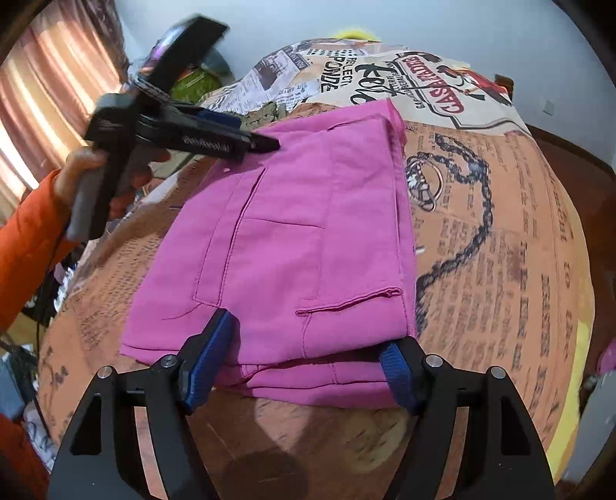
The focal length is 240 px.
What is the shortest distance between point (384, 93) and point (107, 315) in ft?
1.384

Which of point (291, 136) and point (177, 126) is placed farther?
point (291, 136)

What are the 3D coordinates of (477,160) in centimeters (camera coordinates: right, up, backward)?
(17.2, 9.1, -17.0)

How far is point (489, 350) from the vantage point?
0.098 meters

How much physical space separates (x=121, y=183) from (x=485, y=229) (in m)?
0.299

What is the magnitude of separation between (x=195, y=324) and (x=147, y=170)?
0.144m

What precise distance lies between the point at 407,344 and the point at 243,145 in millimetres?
167

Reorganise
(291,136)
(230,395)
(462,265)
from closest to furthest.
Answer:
(230,395)
(462,265)
(291,136)

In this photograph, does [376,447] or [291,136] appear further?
[291,136]

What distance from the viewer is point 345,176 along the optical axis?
0.485 feet

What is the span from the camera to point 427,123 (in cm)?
23.1

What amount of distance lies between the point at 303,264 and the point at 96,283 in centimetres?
19.0

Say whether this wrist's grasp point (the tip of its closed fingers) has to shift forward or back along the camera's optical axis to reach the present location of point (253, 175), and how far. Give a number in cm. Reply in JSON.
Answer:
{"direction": "forward", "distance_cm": 4.5}

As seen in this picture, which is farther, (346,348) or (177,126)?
(177,126)

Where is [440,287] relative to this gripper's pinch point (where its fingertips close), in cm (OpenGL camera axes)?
(9.0, 1.5, -0.6)

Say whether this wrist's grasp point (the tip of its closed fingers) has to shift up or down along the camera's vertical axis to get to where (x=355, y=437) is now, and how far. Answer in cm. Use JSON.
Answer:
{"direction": "down", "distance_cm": 5.3}

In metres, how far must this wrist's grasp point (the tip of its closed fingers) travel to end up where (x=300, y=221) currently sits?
0.056

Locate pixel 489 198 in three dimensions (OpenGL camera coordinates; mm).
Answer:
(162, 48, -152)

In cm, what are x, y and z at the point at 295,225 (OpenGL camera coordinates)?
(-0.3, 1.7, -13.5)

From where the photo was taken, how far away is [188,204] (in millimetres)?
176

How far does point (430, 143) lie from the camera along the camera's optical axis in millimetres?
198

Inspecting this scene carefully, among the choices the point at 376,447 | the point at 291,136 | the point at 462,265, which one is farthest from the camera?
the point at 291,136

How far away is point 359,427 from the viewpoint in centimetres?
9.1

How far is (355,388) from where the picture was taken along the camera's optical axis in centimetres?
9.4

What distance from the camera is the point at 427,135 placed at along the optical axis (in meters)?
0.205

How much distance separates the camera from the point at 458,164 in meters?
0.177

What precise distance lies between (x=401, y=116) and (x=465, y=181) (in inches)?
5.54
